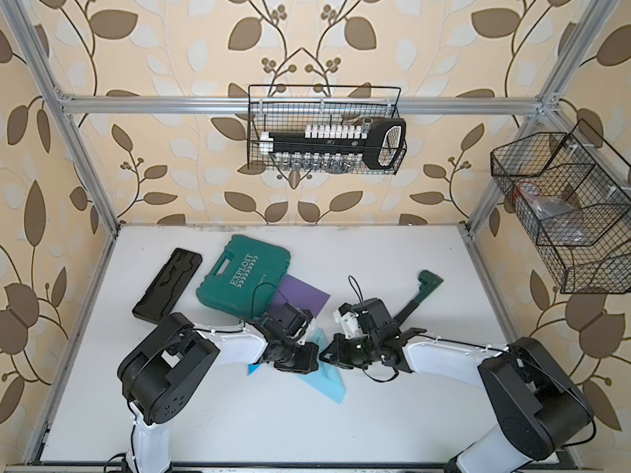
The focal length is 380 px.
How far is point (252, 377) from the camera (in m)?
0.91
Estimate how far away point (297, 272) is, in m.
1.13
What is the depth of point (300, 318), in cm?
78.1
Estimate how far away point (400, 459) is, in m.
0.80
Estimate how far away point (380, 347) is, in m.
0.72
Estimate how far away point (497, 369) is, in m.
0.48
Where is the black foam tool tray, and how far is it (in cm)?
(161, 298), 103.7 cm
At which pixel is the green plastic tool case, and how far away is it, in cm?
(245, 280), 103.0 cm
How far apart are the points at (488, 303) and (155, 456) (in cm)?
92.0
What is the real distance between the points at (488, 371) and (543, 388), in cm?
8.6
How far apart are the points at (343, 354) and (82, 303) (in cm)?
77.0
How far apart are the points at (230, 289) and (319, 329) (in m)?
0.26
